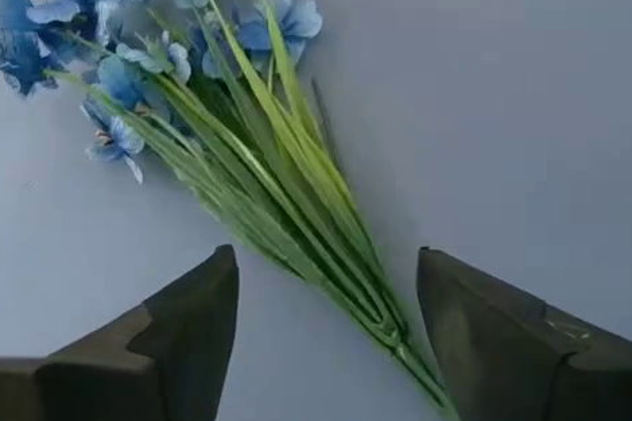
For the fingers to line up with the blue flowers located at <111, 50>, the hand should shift 3.0 inches to the left.
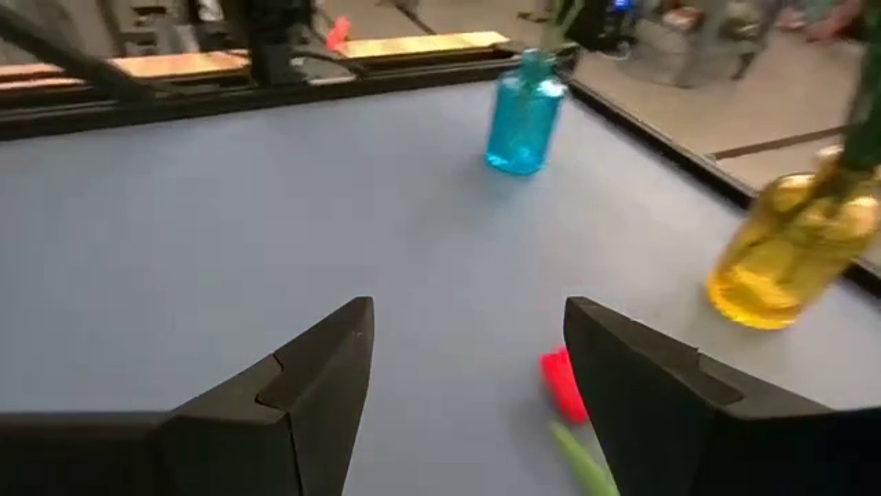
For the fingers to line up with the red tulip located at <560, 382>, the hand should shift 2.3 inches to the right.
